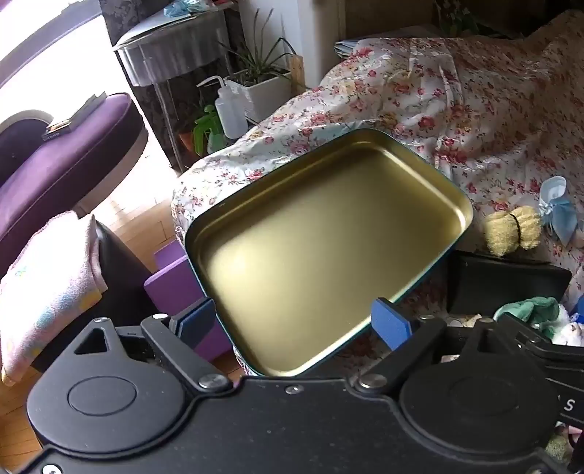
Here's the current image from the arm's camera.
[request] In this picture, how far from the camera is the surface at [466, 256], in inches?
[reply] It's roughly 9.7 in from the lens.
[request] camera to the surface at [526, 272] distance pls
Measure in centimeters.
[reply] It's 21.1 cm away.
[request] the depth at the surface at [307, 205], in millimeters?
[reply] Depth: 333 mm.
